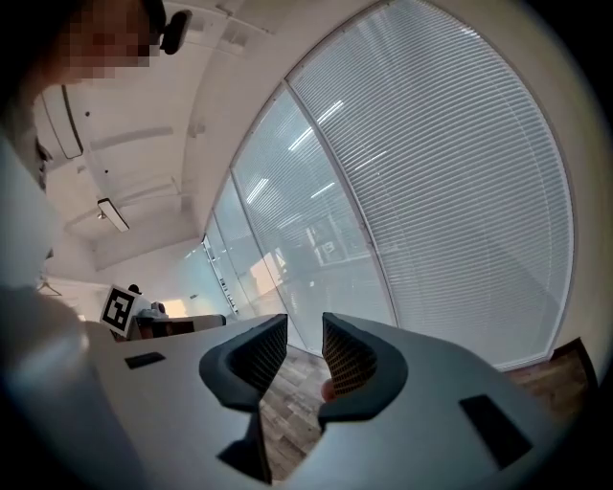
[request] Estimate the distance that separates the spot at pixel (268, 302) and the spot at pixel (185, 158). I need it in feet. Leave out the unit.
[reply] 9
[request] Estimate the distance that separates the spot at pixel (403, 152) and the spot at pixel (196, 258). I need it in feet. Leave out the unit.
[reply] 15
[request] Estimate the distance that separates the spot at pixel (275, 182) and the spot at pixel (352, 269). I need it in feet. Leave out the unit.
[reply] 3
